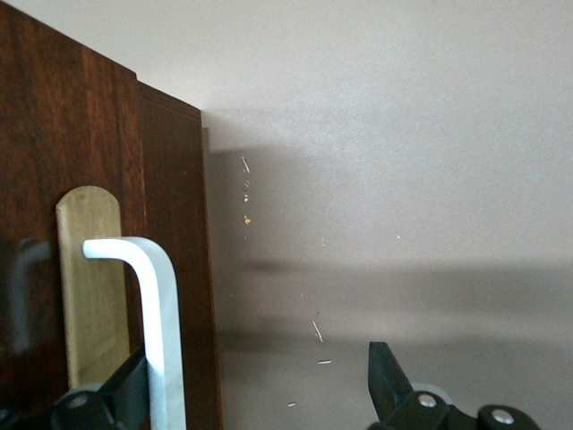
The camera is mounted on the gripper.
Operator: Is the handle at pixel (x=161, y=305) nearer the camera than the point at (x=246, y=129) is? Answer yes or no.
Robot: Yes.
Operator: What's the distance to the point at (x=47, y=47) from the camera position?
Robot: ~13.5 cm.
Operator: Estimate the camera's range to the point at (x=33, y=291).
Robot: ~12.4 cm.
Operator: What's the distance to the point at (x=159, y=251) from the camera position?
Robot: ~13.6 cm.
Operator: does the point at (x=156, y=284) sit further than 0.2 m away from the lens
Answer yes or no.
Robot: No.
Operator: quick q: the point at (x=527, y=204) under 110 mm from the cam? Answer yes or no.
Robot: No.
